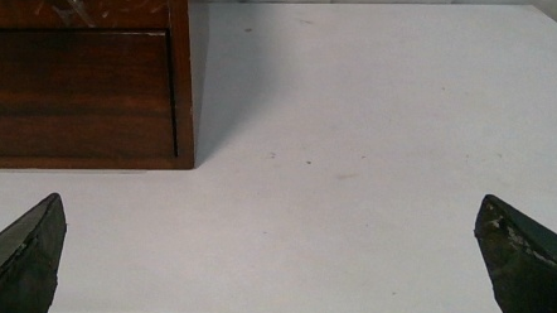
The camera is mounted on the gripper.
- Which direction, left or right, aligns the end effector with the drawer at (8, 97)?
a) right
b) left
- b)
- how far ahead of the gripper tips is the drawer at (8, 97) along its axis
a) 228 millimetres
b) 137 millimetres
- a)
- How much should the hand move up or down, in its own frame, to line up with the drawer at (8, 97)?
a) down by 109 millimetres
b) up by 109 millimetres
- a)
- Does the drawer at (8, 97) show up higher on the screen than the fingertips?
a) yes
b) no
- a)
